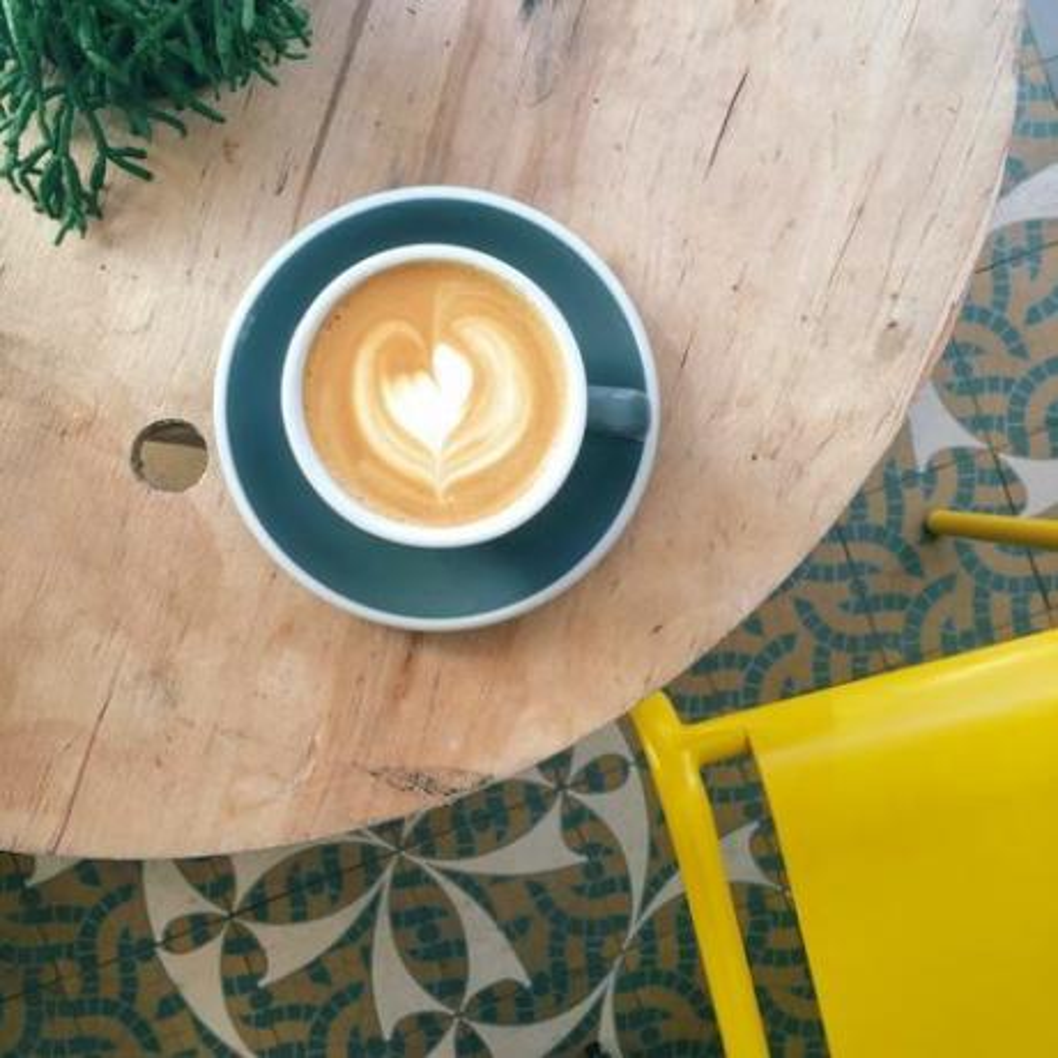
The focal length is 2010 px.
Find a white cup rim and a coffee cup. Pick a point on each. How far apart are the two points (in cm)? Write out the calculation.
White cup rim: pixel (394, 525), depth ≈ 64.0 cm
Coffee cup: pixel (442, 396), depth ≈ 64.8 cm
Offset across the image ≈ 4.4 cm
Depth offset = 64.8 - 64.0 = 0.8 cm
Distance = √(offset across the image² + depth offset²) = √(4.4² + 0.8²) = 4.5 cm
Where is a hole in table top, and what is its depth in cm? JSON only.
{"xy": [169, 456], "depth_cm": 70.4}
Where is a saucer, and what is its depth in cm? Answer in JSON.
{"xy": [394, 564], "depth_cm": 66.4}
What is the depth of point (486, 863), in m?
1.054
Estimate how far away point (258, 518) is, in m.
0.659
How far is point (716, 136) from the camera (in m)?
0.689
